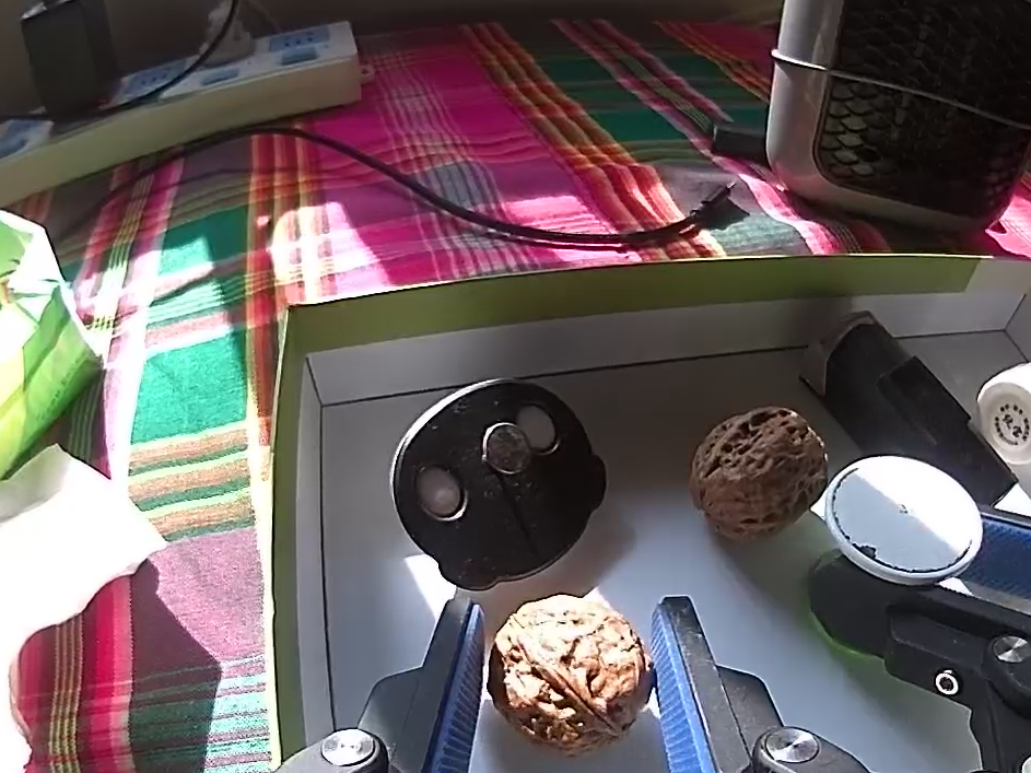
the walnut @ x=757, y=479 depth: 0.136 m
